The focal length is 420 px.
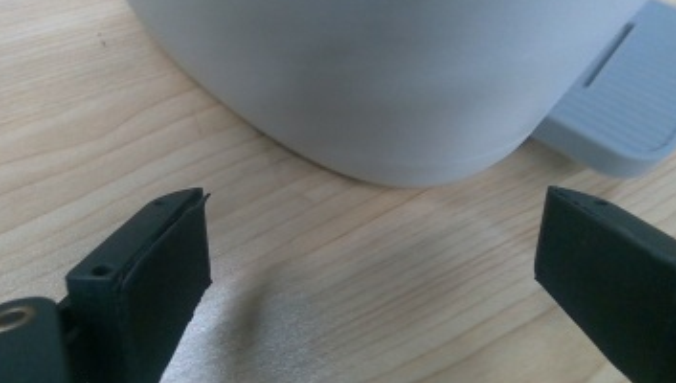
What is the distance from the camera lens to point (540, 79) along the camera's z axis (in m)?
0.095

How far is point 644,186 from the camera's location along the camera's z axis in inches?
5.59

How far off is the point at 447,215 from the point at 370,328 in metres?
0.043

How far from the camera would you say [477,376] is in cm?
11.3

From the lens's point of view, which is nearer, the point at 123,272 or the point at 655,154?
the point at 123,272

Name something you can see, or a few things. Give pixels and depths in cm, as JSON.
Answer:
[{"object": "bin wall", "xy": [372, 62], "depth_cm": 8.8}]

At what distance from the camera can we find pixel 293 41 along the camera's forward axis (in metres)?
0.092

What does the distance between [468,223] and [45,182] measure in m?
0.137

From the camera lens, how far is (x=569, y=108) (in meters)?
0.118

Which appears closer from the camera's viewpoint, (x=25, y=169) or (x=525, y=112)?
(x=525, y=112)

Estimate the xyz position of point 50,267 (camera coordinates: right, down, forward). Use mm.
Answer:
(-85, 22, 120)

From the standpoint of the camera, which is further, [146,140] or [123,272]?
[146,140]

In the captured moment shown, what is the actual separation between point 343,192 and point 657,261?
0.085 m

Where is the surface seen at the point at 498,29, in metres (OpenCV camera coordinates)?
(0.030, -0.030, 0.078)

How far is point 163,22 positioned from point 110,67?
4.4cm

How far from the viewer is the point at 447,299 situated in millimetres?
122

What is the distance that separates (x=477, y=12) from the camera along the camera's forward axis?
0.074 meters

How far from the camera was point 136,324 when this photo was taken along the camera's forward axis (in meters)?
0.065
